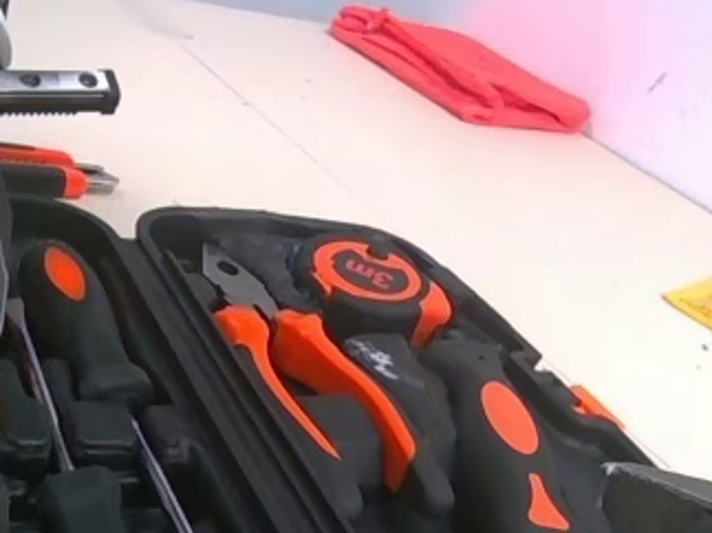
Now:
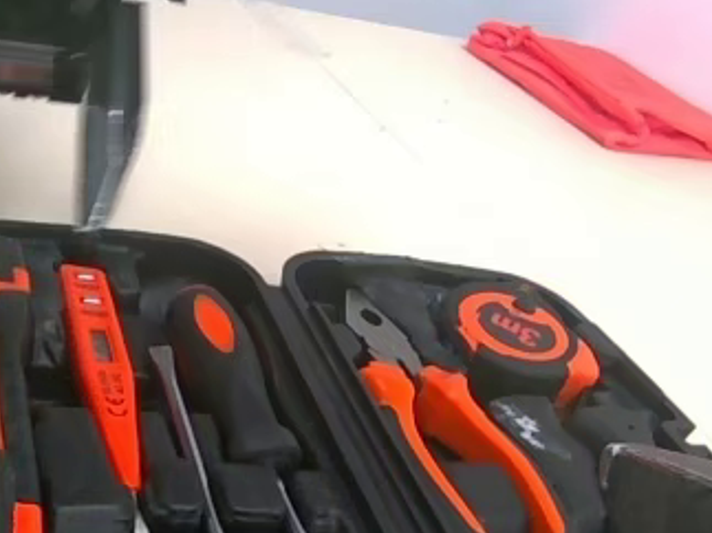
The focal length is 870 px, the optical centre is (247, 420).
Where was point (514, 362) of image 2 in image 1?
[368, 303]
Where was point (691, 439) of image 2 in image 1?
[538, 367]
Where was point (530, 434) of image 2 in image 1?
[383, 367]
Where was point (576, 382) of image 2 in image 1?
[429, 320]
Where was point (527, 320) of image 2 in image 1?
[381, 265]
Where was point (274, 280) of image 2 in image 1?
[127, 234]
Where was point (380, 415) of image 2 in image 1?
[234, 354]
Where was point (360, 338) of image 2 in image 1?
[216, 286]
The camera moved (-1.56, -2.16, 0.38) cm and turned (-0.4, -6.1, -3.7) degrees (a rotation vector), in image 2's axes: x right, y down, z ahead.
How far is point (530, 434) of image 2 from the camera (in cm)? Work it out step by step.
In image 1: (383, 367)
Lens distortion: small
With the camera's turn undone = (383, 367) rotated by (0.4, 6.1, 3.7) degrees = (483, 372)
Parallax in y = 372 - 434 = -62 px
Pixels from centre = 372 - 420 = -48 px
Depth = (focal length * move down - pixels from centre * move ahead) / parallax = (870 * (-2.16) - (-48) * 0.38) / (-62) = (-1879.2 - (-18.24)) / (-62) = -1860.96 / (-62) = 30.0 cm
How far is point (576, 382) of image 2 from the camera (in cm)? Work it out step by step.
In image 1: (429, 320)
Lens distortion: small
With the camera's turn undone = (429, 320) rotated by (0.4, 6.1, 3.7) degrees = (535, 326)
Parallax in y = 326 - 382 = -56 px
Pixels from centre = 326 - 420 = -94 px
Depth = (focal length * move down - pixels from centre * move ahead) / parallax = (870 * (-2.16) - (-94) * 0.38) / (-56) = (-1879.2 - (-35.72)) / (-56) = -1843.48 / (-56) = 32.9 cm
